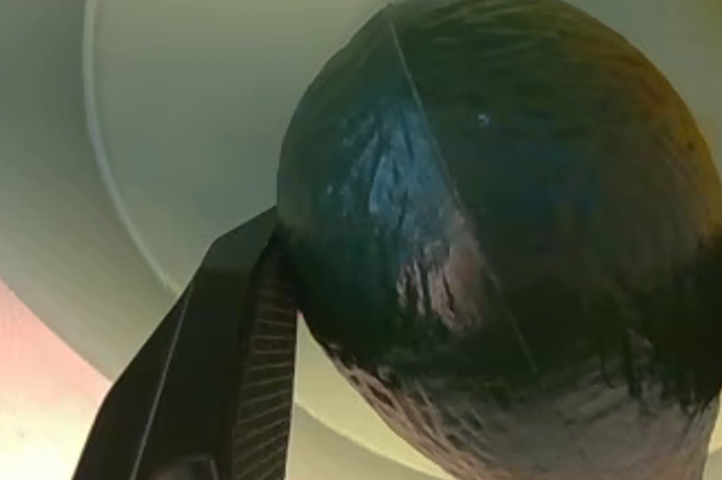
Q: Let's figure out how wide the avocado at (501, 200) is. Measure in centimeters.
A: Just about 7.0 centimeters.
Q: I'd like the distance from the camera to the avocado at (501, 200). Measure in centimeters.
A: Estimated at 9.9 centimeters.
